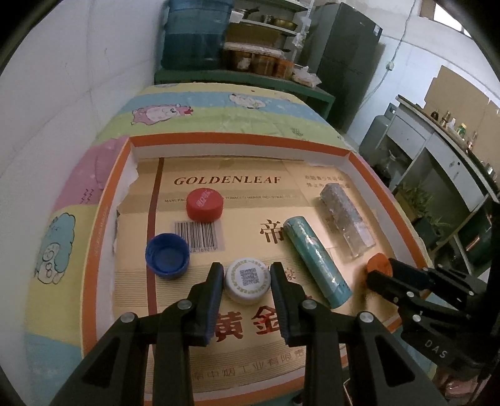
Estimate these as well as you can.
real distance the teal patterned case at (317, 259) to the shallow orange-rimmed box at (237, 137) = 15 centimetres
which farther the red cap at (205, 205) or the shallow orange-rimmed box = The shallow orange-rimmed box
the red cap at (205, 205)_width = 3 centimetres
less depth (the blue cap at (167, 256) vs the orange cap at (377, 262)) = The blue cap
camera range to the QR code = 12 centimetres
